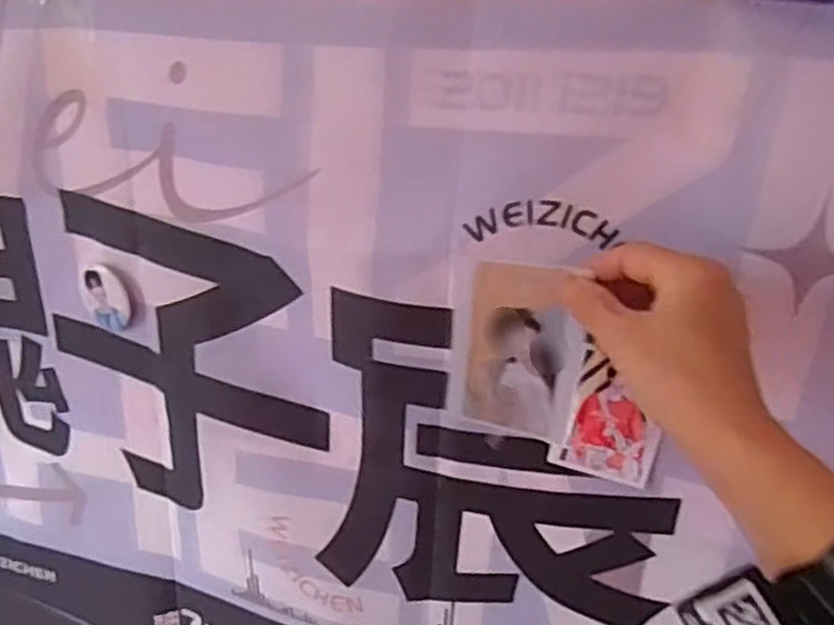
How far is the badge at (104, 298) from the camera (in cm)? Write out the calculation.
Edges: (93, 263), (121, 332)
Physical size: about 6.0 cm
Size in the image = sqrt((121 - 93)^2 + (332 - 263)^2) = 74 px
Focal length: about 800 px
Distance from the camera = focal length * physical size / size in the image = 800 * 6.0 / 74 = 64.9 cm
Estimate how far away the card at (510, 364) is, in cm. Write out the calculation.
Edges: (537, 266), (502, 434)
Physical size: about 9.9 cm
Size in the image = sqrt((537 - 502)^2 + (434 - 266)^2) = 172 px
Distance from the camera = focal length * physical size / size in the image = 800 * 9.9 / 172 = 46.0 cm
